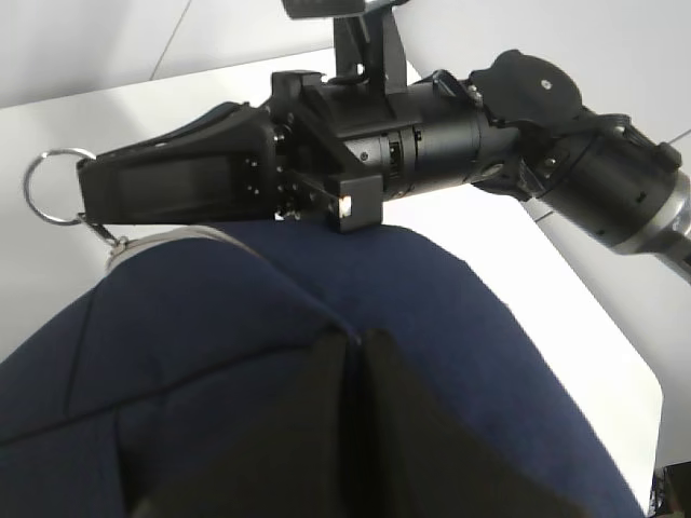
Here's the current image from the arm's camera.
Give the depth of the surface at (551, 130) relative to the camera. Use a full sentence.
The surface at (551, 130) has a depth from the camera of 24.0 cm.
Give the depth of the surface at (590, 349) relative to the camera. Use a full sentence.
The surface at (590, 349) has a depth from the camera of 60.4 cm.
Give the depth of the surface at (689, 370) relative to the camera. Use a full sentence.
The surface at (689, 370) has a depth from the camera of 64.4 cm.
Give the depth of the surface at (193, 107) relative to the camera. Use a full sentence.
The surface at (193, 107) has a depth from the camera of 47.2 cm.
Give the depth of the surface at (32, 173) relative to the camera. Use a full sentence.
The surface at (32, 173) has a depth from the camera of 35.5 cm.
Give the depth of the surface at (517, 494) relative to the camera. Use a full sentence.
The surface at (517, 494) has a depth from the camera of 6.1 cm.
